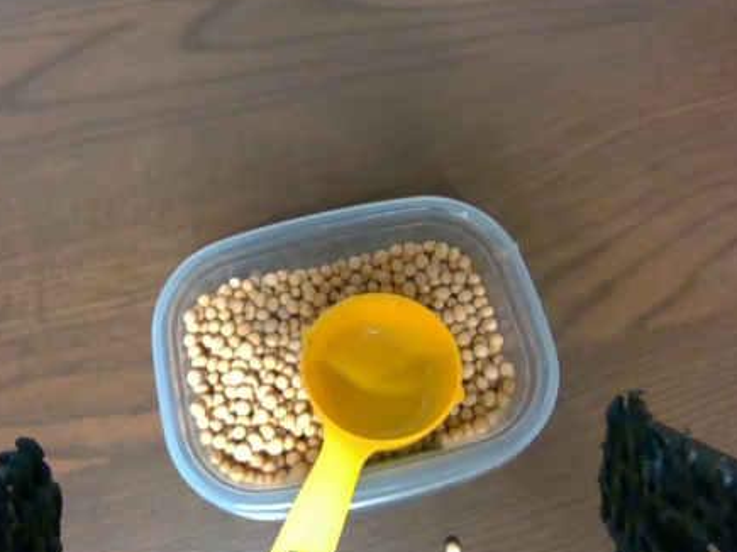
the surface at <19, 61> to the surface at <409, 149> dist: 273 mm.
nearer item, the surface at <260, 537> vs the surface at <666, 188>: The surface at <260, 537>.
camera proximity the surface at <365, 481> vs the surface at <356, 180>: The surface at <365, 481>.
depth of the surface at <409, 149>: 344 mm.
